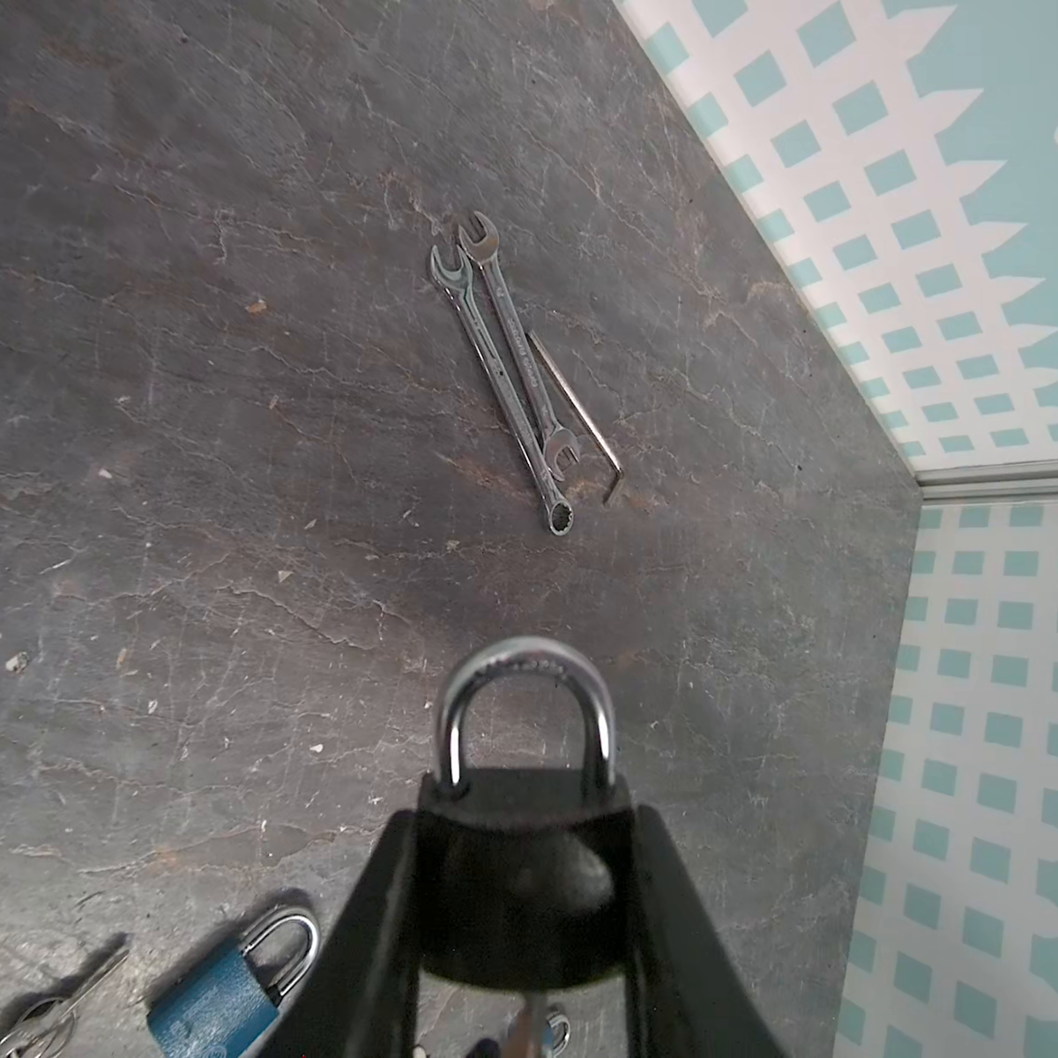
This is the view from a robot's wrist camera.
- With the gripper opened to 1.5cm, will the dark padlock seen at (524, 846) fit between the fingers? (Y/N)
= N
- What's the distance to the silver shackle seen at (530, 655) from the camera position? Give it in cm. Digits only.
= 9.3
